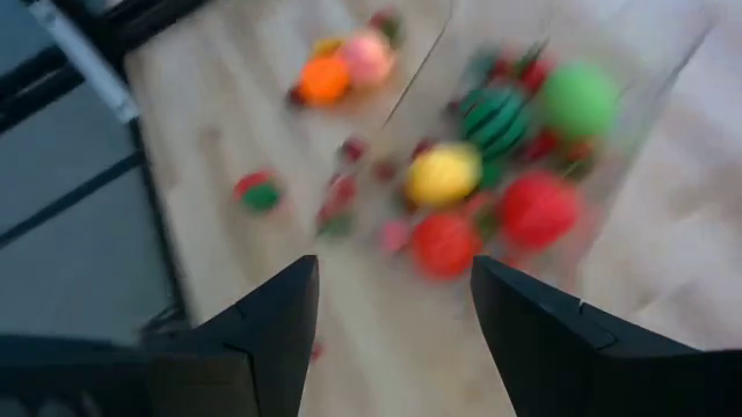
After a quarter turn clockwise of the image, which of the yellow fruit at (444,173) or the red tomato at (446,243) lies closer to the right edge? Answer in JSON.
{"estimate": "the yellow fruit"}
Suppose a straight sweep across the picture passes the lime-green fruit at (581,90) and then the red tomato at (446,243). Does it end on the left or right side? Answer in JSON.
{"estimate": "left"}
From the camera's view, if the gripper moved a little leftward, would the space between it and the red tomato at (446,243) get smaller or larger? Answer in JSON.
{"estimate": "larger"}
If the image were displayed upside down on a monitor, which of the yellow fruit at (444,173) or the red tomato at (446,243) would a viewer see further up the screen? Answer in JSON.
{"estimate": "the red tomato"}
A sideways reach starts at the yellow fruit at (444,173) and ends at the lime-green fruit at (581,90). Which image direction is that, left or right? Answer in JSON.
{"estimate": "right"}
